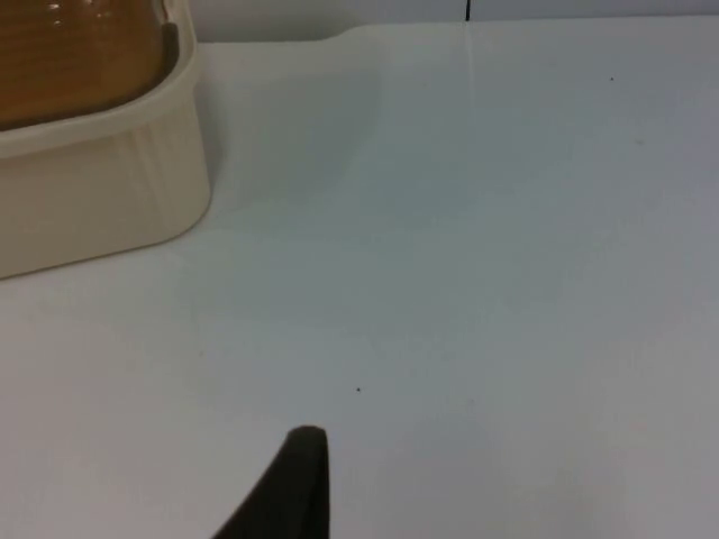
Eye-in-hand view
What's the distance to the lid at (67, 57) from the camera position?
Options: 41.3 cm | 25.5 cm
41.3 cm
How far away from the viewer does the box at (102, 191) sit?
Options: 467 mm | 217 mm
467 mm
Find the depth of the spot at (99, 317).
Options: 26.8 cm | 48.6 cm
48.6 cm
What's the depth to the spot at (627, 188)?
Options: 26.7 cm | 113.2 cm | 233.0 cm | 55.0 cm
55.0 cm
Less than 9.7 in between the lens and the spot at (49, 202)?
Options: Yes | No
No
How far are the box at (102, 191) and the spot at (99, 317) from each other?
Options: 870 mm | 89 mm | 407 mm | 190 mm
89 mm
